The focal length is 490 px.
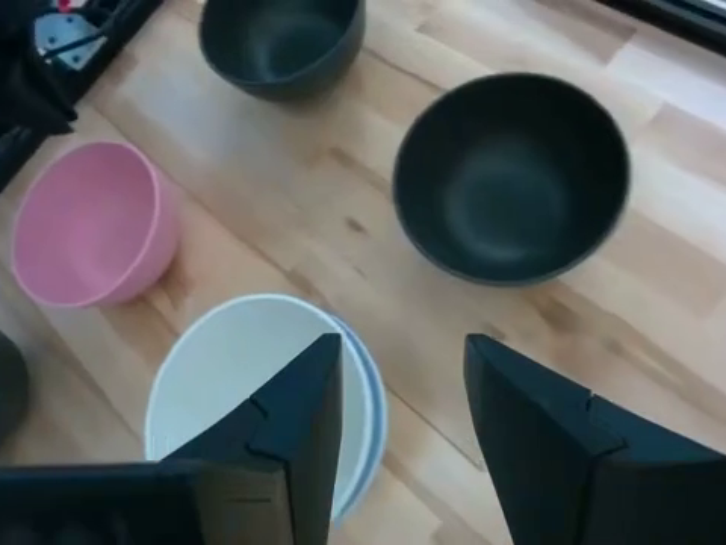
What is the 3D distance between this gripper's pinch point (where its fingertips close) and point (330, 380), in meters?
0.033

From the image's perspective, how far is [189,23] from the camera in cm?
54.2

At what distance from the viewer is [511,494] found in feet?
0.271

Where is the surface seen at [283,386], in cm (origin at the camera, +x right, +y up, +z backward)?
(-1.2, -1.8, -7.7)

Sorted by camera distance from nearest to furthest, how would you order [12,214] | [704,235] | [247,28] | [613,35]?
[704,235]
[613,35]
[247,28]
[12,214]

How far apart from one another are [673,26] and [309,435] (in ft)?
1.514

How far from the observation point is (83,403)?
44.9 centimetres

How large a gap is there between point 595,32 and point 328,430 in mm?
442

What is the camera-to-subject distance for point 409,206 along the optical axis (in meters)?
0.342

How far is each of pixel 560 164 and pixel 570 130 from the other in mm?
26

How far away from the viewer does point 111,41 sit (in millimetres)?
549

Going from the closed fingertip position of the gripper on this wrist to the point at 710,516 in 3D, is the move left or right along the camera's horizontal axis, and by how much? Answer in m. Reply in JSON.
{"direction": "right", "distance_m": 0.019}

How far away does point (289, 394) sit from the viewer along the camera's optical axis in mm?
75

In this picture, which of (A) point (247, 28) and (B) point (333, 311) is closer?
(B) point (333, 311)

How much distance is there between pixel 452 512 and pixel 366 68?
381 mm

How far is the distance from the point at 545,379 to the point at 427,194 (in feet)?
0.950

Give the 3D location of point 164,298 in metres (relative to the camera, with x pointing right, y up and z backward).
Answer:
(-0.183, -0.024, -0.454)

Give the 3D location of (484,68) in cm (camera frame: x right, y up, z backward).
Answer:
(10.6, 17.7, -42.4)

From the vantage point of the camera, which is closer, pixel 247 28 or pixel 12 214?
pixel 247 28

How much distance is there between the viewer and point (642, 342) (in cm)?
33.6

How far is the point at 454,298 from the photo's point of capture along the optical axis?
0.380 m

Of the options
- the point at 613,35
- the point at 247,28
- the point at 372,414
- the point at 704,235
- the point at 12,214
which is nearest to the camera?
the point at 372,414

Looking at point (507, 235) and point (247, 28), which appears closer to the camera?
point (507, 235)

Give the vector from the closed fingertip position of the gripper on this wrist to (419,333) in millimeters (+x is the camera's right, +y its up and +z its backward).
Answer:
(32, -29, -272)

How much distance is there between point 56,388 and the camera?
46.2 centimetres

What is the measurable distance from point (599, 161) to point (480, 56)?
0.165 metres

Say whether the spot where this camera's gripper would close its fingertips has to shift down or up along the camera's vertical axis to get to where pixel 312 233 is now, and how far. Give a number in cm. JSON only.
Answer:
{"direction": "up", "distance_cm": 5.2}
